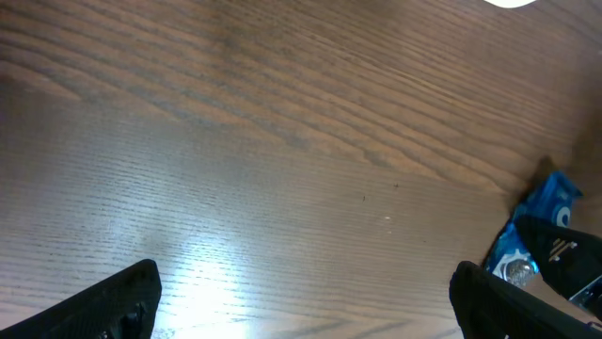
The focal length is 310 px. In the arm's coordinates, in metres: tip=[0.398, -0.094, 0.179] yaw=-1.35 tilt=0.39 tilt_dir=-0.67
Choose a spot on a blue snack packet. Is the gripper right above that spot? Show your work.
Blue snack packet: at (511, 264)
Spot straight below the gripper: (237, 165)
Error right in the image ≈ 0.335 m
Error up in the image ≈ -0.144 m
Image right, in the arm's axes = (cos(yaw), sin(yaw)) = (cos(-1.35), sin(-1.35)) = (0.219, -0.976)
Image up, in the arm's axes = (-sin(yaw), cos(yaw)) = (0.976, 0.219)
Move = error right × image right + error up × image up = 0.335 × (0.219, -0.976) + (-0.144) × (0.976, 0.219) = (-0.067, -0.358) m
Goal = tip + move = (0.398, -0.094) + (-0.067, -0.358) = (0.331, -0.452) m
Distance to move = √((-0.067)² + (-0.358)²) = 0.364 m
Lined up (within 0.02 m)? 0.364 ≥ 0.02, so no
